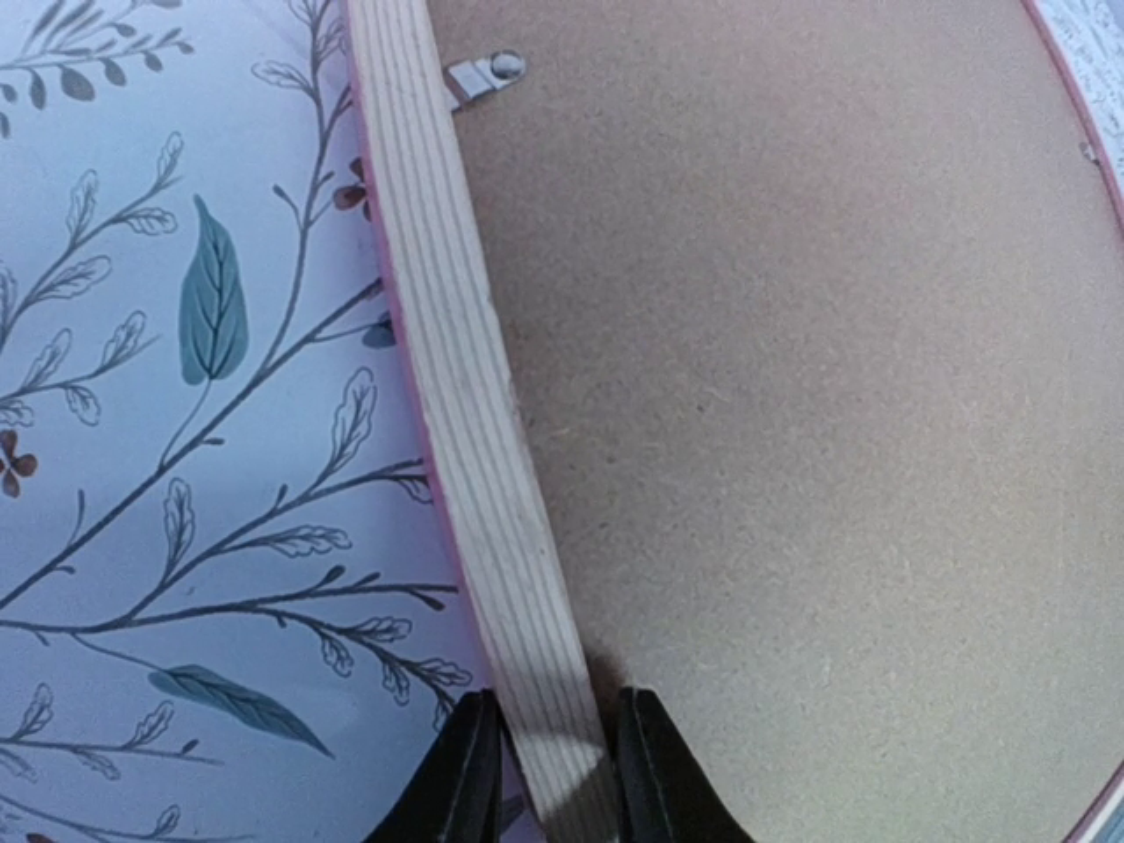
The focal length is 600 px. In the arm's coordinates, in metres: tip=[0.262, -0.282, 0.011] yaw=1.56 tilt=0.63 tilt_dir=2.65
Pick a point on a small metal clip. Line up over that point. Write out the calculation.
Small metal clip: pixel (469, 79)
Going straight down, the gripper lands at: (559, 716)
Error right in the image ≈ -0.017 m
Error up in the image ≈ 0.119 m
Image right, in the arm's axes = (cos(yaw), sin(yaw)) = (cos(1.56), sin(1.56)) = (0.011, 1.000)
Image up, in the arm's axes = (-sin(yaw), cos(yaw)) = (-1.000, 0.011)
Move = error right × image right + error up × image up = -0.017 × (0.011, 1.000) + 0.119 × (-1.000, 0.011) = (-0.119, -0.016) m
Goal = tip + move = (0.262, -0.282) + (-0.119, -0.016) = (0.143, -0.298) m
Length of the move = √((-0.119)² + (-0.016)²) = 0.120 m
Lined up already (within 0.02 m)? 0.120 ≥ 0.02, so no
